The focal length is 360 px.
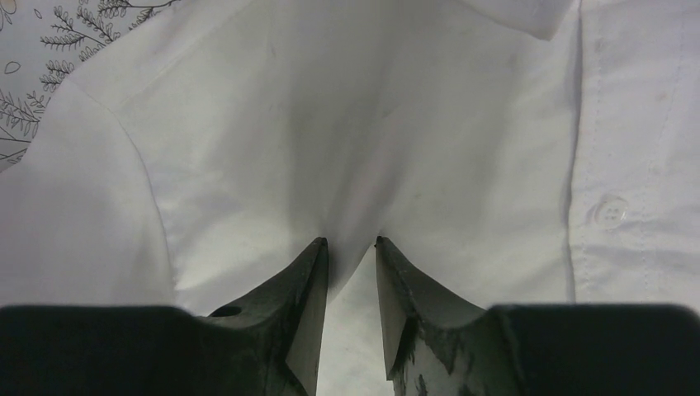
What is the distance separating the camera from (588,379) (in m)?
0.029

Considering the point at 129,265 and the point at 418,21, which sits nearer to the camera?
the point at 418,21

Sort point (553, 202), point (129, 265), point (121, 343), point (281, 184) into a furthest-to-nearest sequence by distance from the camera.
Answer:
point (129, 265), point (281, 184), point (553, 202), point (121, 343)

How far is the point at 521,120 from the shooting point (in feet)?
0.396

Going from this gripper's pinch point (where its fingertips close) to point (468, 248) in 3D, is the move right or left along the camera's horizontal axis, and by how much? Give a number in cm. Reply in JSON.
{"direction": "right", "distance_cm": 4.6}

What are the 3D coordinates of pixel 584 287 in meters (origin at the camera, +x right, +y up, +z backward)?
(0.088, -0.032, -0.134)

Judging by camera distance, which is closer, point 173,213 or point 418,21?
point 418,21

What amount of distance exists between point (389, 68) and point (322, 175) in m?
0.049

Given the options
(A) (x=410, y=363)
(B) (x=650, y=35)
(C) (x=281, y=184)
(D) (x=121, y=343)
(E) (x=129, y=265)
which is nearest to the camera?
(D) (x=121, y=343)

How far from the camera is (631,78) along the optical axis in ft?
0.350

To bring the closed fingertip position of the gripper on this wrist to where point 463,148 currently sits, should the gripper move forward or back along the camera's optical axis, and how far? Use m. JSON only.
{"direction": "back", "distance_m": 0.020}

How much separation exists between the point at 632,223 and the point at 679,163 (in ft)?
0.076

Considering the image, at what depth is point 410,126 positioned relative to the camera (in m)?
0.132

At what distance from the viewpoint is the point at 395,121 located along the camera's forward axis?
133 millimetres

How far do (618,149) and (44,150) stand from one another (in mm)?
256

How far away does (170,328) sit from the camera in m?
0.033

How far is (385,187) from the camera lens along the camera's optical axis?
0.463 ft

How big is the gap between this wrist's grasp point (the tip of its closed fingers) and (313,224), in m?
0.019

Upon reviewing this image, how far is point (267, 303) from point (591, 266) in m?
0.119

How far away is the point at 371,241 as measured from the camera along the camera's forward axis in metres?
0.150

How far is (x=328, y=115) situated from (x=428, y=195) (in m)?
0.050

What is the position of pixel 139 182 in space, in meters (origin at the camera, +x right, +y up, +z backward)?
(-0.104, 0.009, -0.172)

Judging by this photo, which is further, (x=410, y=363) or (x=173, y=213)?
(x=173, y=213)

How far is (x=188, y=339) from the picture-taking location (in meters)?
0.035

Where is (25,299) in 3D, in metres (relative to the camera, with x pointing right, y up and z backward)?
(-0.192, -0.057, -0.206)

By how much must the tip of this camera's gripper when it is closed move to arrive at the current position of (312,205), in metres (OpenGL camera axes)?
(-0.017, 0.017, -0.003)

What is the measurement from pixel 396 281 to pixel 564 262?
78 mm
